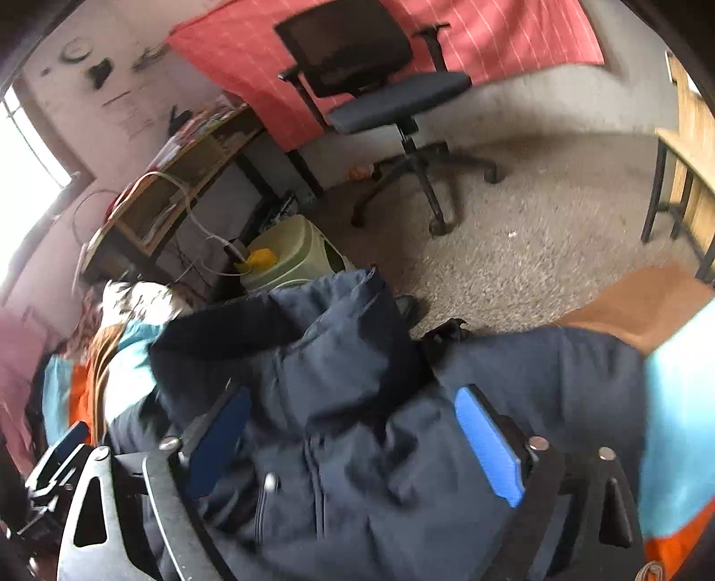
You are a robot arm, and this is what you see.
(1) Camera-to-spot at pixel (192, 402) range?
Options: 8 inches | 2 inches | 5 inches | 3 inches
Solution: 8 inches
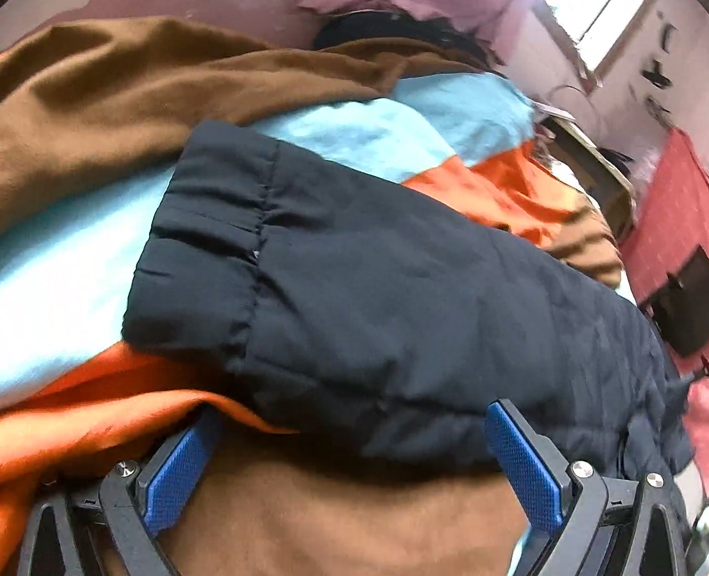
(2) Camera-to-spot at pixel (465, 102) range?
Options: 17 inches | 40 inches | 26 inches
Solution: 17 inches
